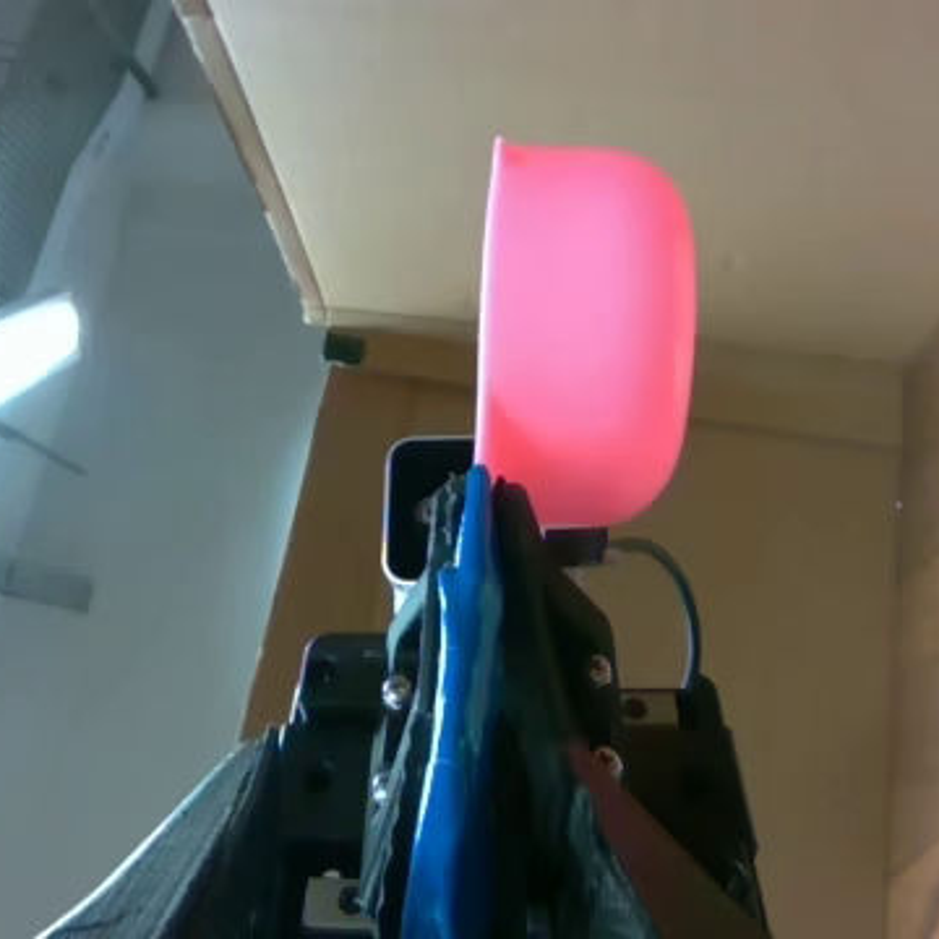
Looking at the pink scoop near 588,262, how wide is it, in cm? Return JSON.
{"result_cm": 3.8}

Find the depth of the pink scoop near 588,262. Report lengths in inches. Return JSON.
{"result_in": 5.6}

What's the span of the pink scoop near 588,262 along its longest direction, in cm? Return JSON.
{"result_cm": 6.8}

